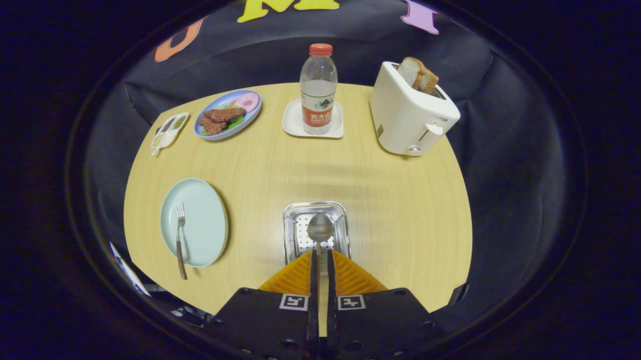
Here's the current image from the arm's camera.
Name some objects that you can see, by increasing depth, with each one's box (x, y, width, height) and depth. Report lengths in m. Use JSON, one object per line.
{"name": "plastic water bottle", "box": [300, 44, 38, 91], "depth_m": 0.183}
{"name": "white toaster", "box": [370, 62, 90, 94], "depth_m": 0.221}
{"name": "light green plate", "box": [160, 178, 68, 90], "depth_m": 0.232}
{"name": "silver metal tray", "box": [283, 202, 68, 76], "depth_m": 0.254}
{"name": "brown cooked meat", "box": [202, 119, 25, 17], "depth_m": 0.301}
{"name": "brown cooked meat", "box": [204, 108, 42, 15], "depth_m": 0.309}
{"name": "white sectioned tray", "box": [282, 99, 62, 39], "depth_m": 0.347}
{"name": "blue oval plate", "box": [194, 90, 68, 51], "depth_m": 0.357}

